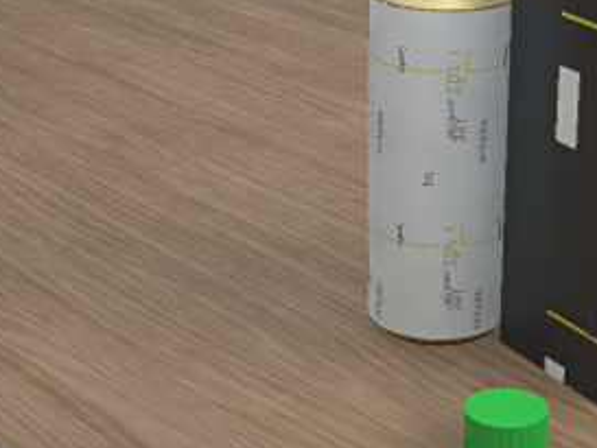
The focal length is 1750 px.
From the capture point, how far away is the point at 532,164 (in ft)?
2.004

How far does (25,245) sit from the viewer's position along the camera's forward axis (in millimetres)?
748

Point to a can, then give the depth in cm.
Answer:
(438, 151), 61.9 cm

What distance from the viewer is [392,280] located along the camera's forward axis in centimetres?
64.5

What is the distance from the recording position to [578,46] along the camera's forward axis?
22.61 inches

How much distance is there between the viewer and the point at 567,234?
0.600 metres
